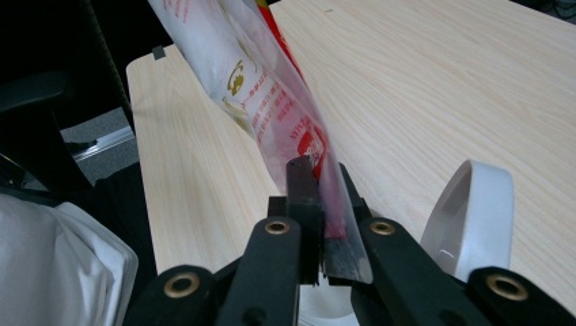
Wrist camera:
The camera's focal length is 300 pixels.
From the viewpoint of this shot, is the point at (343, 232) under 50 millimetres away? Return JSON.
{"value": false}
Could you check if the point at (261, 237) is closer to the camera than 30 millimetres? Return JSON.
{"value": false}
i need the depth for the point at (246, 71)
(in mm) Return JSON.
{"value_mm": 123}
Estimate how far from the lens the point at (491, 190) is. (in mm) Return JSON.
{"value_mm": 89}
